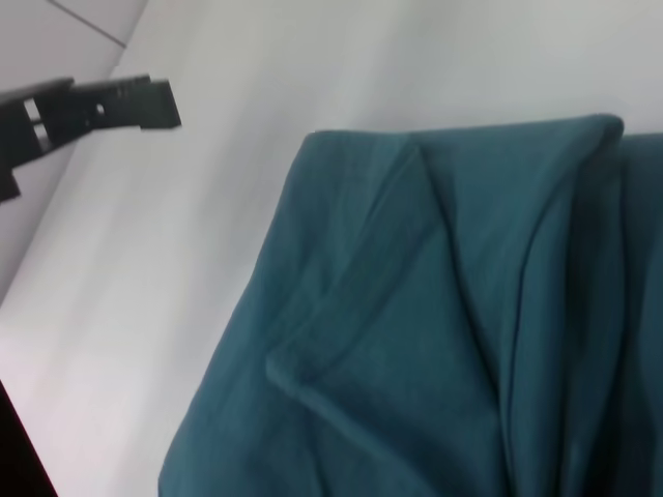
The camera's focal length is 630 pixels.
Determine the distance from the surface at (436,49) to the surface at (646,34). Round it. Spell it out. twelve centimetres
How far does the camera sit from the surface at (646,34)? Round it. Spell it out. twenty-four centimetres
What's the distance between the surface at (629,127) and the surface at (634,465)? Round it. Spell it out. twelve centimetres
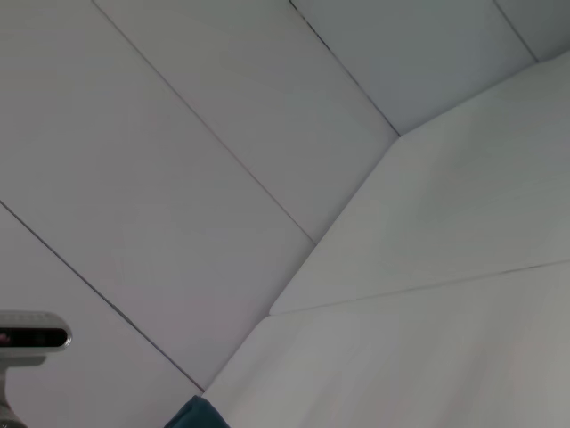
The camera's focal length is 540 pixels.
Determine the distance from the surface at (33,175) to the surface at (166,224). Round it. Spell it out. twenty-four centimetres
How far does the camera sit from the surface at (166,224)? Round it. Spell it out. one hundred one centimetres
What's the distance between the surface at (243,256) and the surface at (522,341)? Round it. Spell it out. sixty-seven centimetres
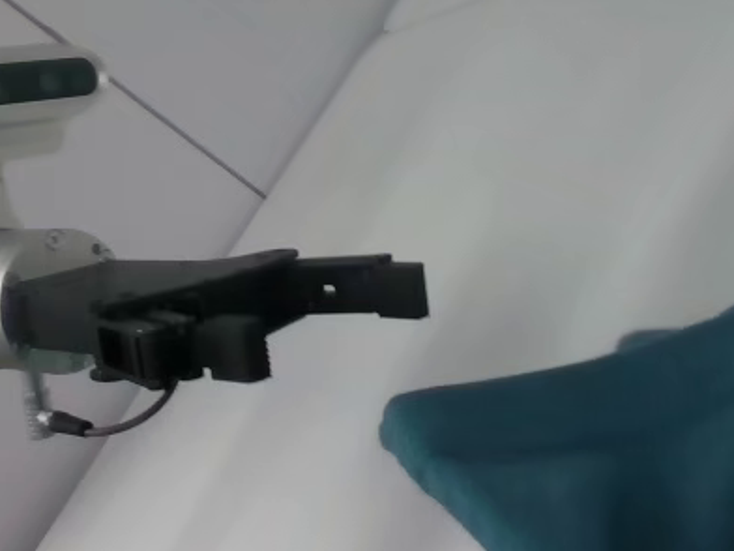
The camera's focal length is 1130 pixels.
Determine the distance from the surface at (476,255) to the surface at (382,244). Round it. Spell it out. twelve centimetres
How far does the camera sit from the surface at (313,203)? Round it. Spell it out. ninety centimetres
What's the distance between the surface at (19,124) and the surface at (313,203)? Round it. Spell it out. forty-six centimetres
